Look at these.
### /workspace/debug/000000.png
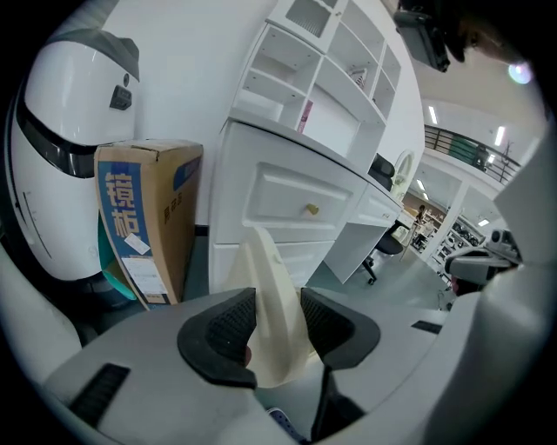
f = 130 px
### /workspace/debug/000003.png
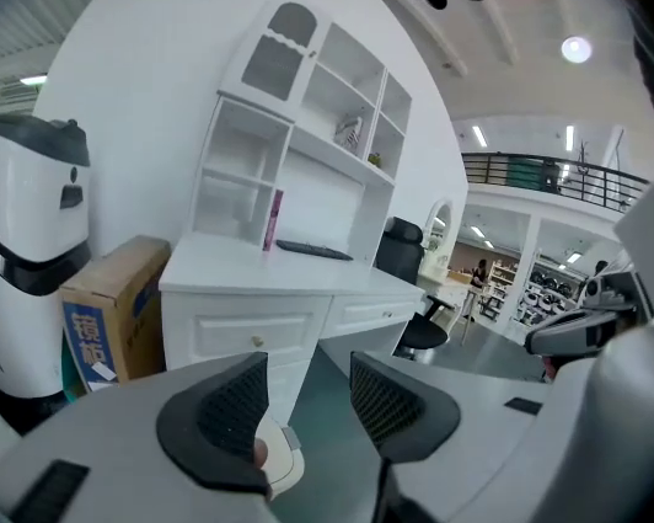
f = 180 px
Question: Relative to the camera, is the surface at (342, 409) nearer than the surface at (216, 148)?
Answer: No.

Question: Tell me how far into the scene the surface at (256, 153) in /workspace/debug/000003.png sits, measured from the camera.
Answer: Around 807 millimeters.

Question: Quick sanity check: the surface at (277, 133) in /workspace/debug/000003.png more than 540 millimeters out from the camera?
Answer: Yes.

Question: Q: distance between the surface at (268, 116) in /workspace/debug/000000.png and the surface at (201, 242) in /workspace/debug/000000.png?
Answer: Around 962 millimeters.

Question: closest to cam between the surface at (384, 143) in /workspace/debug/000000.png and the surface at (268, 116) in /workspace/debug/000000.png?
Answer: The surface at (268, 116) in /workspace/debug/000000.png.

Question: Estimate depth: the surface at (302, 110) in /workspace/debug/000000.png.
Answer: Around 467 millimeters.

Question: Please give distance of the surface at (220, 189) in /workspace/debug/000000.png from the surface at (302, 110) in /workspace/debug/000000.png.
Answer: Around 548 millimeters.

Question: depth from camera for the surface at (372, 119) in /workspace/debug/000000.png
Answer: Around 726 millimeters.

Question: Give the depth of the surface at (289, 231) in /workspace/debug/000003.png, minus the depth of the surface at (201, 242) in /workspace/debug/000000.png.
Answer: 168 millimeters.

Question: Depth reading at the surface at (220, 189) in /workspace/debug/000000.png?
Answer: Around 202 millimeters.

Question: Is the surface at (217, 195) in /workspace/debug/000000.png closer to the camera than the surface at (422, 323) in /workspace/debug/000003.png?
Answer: Yes.

